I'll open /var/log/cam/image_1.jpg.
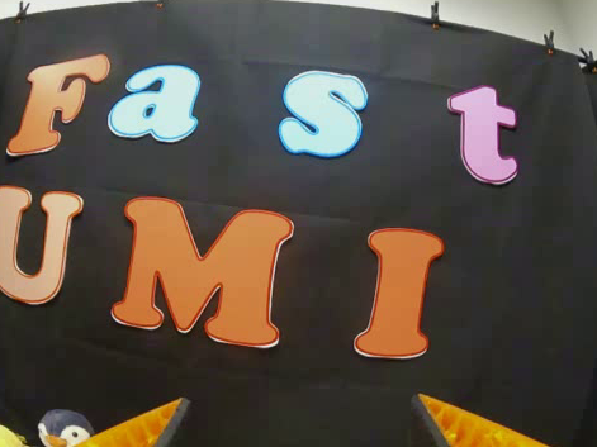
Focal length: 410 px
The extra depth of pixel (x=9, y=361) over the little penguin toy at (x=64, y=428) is 0.309 meters.
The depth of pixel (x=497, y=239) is 0.839 meters.
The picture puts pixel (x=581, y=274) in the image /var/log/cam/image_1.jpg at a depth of 0.804 meters.
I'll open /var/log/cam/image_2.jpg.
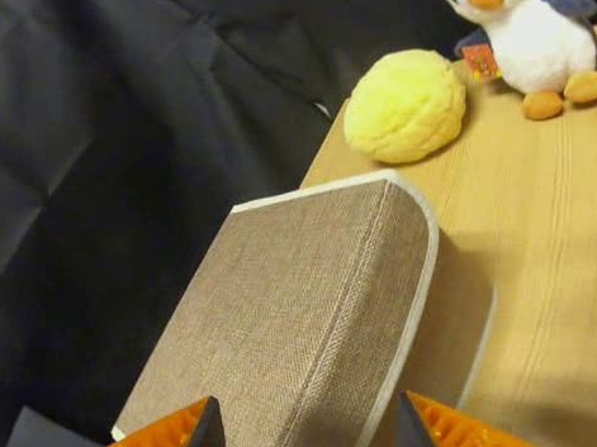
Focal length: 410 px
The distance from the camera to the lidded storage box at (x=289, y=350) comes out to 0.212 meters.
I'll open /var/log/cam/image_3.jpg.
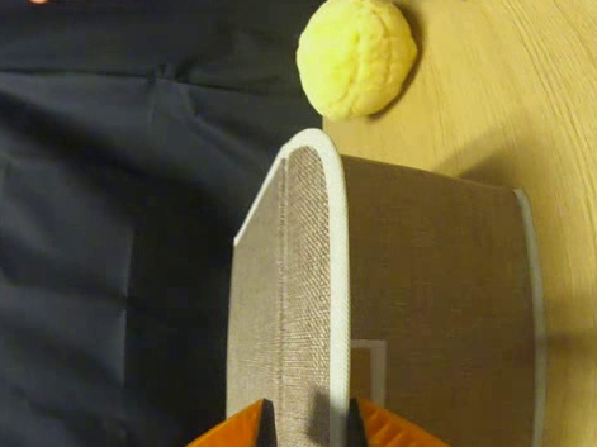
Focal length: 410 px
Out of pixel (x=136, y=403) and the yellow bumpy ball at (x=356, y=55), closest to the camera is the yellow bumpy ball at (x=356, y=55).
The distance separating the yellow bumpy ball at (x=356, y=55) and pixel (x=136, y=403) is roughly 0.939 meters.
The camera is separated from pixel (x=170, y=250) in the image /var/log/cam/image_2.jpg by 1.029 meters.
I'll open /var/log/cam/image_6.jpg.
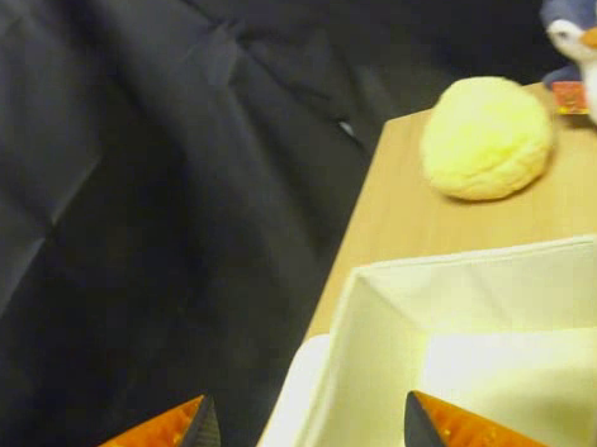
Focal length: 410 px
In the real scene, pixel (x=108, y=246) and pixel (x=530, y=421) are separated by 0.822 meters, point to point.
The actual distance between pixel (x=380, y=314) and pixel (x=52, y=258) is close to 0.690 meters.
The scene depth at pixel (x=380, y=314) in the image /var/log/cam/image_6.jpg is 0.340 meters.
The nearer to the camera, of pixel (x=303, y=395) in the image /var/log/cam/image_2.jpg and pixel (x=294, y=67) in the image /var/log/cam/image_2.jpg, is pixel (x=303, y=395) in the image /var/log/cam/image_2.jpg.
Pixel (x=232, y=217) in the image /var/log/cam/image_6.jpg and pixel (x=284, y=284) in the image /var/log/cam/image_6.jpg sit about 0.271 meters from each other.
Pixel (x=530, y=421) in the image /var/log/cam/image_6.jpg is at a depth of 0.279 meters.
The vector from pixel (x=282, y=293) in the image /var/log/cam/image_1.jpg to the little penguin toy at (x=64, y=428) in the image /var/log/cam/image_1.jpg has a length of 0.514 meters.
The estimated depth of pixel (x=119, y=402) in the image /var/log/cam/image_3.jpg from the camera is 0.839 meters.
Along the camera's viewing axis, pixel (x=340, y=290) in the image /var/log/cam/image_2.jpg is 0.214 meters out.
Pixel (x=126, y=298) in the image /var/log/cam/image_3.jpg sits 0.923 meters from the camera.
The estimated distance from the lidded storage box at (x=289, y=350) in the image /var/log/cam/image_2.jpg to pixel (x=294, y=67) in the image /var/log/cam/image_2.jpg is 0.992 meters.
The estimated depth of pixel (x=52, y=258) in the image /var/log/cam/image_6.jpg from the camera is 0.735 meters.
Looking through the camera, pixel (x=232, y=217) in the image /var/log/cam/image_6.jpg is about 1.050 meters away.
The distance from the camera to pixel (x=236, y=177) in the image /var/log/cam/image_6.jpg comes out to 1.027 meters.
